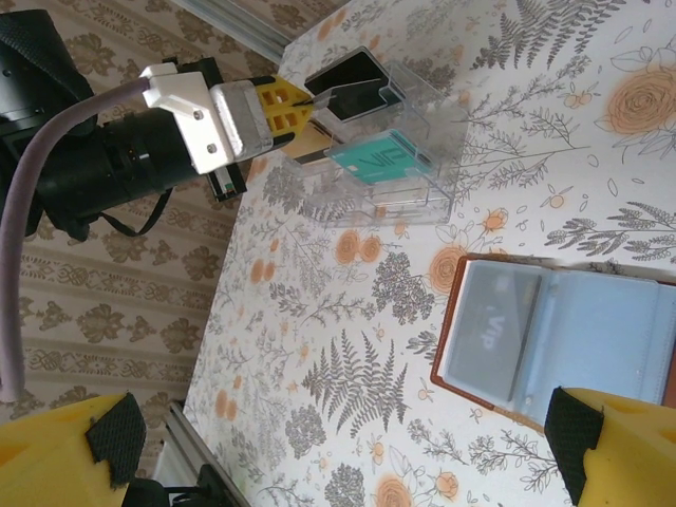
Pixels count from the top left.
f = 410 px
Operator: Estimate how far from the lens the grey credit card at [499, 296] is. Answer in cm. Just the number.
Robot: 29.0
Operator: I need the length of the grey credit card at [499, 296]. Answer in cm. Just the number.
Robot: 9.4
